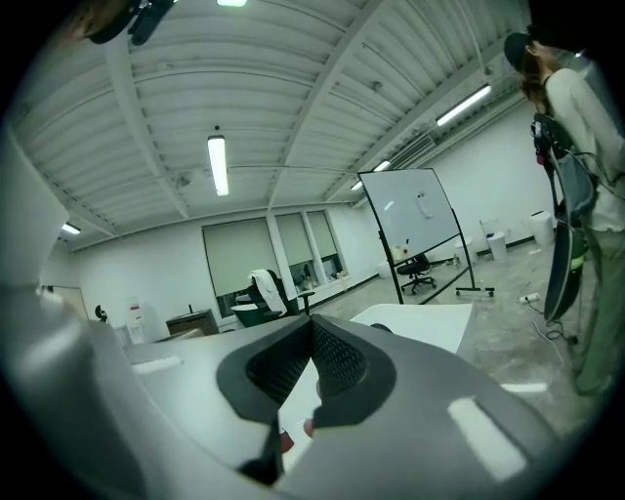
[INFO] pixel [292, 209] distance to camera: 4.2 m
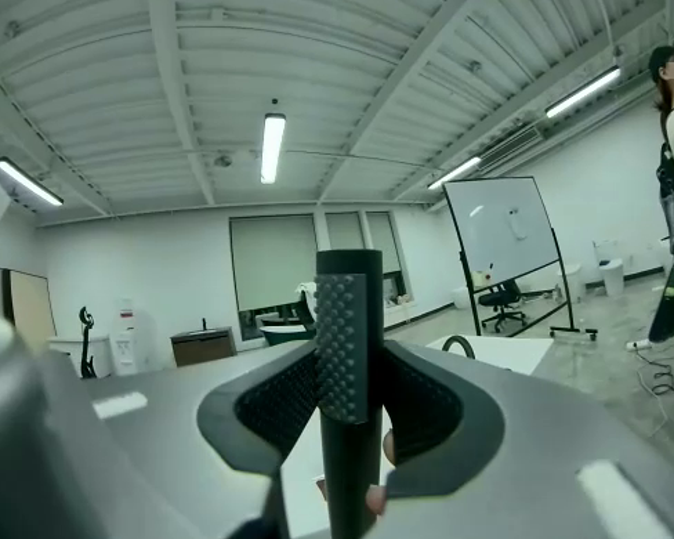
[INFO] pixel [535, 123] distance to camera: 1.9 m
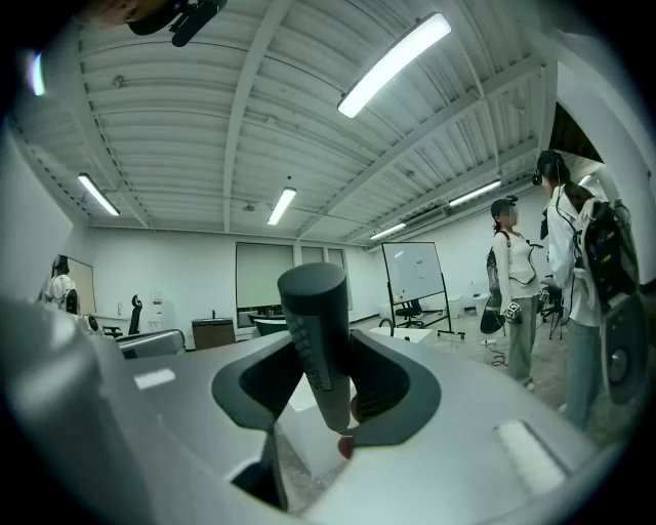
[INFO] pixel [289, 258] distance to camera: 4.5 m
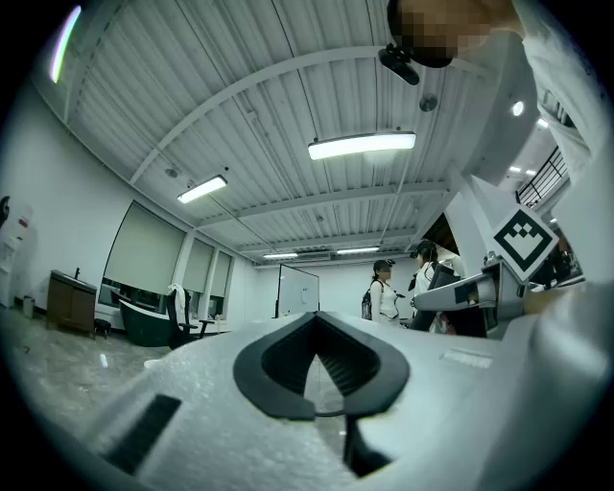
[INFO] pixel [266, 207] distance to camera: 2.8 m
